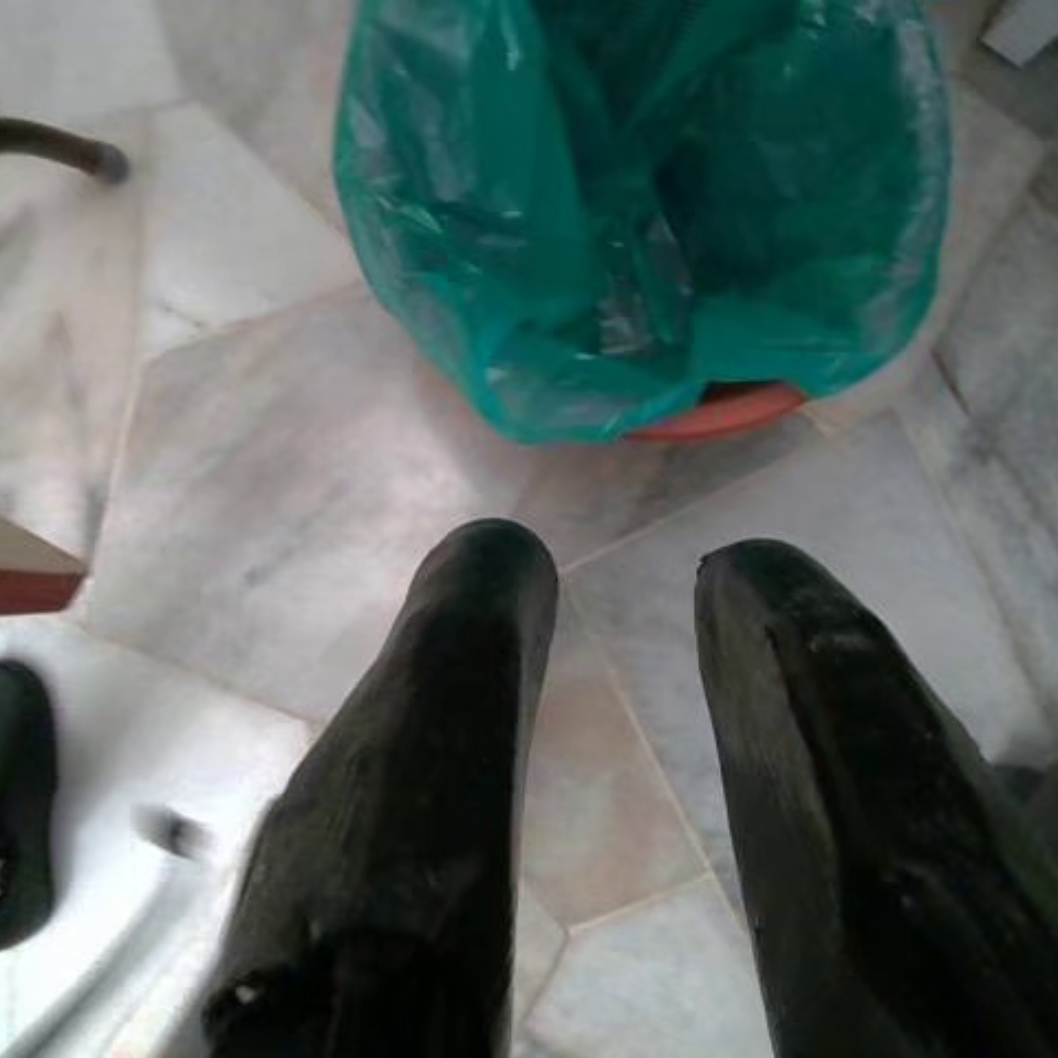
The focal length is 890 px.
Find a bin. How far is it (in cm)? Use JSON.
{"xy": [640, 199], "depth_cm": 60.0}
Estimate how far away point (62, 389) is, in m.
0.629
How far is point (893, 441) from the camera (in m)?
0.671
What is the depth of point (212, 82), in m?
0.640
